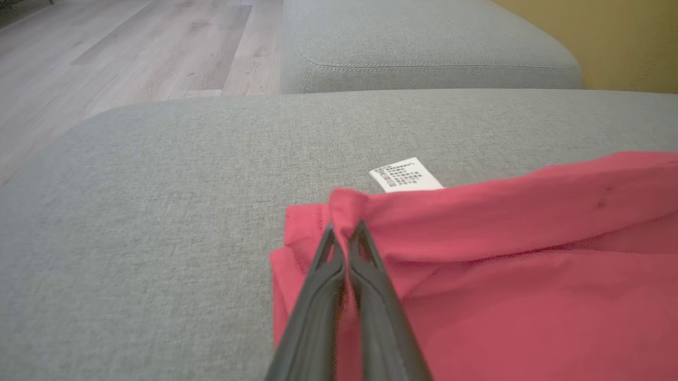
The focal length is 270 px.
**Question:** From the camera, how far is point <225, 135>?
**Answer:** The camera is 223 mm from point <225, 135>.

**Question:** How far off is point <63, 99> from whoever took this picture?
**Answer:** Estimated at 983 mm.

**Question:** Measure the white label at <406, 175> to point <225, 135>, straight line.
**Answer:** Straight line: 147 mm.

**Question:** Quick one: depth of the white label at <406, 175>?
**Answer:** Roughly 182 mm.

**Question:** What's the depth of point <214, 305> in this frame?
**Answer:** I'd estimate 123 mm.

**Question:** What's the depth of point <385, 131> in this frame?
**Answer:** Approximately 222 mm.

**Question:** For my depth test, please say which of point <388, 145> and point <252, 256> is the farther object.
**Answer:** Point <388, 145>, by depth.

